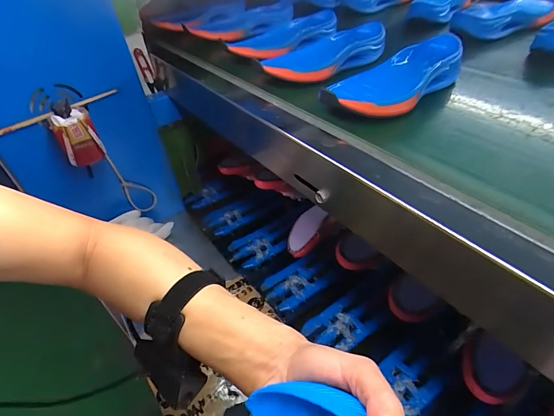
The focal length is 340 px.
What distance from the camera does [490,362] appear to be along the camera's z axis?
0.495 metres

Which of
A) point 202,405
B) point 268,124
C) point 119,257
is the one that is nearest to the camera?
point 119,257

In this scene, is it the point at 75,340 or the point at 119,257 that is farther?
the point at 75,340

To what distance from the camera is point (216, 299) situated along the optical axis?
0.922 feet

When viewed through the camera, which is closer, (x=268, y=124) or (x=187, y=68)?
(x=268, y=124)

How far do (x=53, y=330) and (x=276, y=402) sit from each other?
57.45 inches

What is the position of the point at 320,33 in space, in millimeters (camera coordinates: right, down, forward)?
(81, -322, 625)

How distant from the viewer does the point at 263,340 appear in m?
0.255

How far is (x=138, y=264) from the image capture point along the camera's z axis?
0.296 meters

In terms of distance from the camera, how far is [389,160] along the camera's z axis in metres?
0.347

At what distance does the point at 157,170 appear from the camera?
85.0cm

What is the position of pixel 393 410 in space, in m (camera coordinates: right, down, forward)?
(0.058, 0.100, 0.167)

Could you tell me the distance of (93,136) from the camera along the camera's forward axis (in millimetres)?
611

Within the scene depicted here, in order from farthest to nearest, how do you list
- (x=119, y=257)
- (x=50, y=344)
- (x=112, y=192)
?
(x=50, y=344) > (x=112, y=192) > (x=119, y=257)

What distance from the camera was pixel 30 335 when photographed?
130.0cm

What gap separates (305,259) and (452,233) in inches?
20.32

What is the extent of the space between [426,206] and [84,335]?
145.8 centimetres

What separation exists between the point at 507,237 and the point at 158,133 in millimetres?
691

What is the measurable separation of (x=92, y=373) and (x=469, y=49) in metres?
1.515

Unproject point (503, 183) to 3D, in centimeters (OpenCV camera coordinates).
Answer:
(20.8, -2.2, 31.1)

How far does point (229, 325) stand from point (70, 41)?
671 mm

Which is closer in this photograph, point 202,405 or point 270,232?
point 202,405

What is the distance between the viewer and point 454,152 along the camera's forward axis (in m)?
0.353
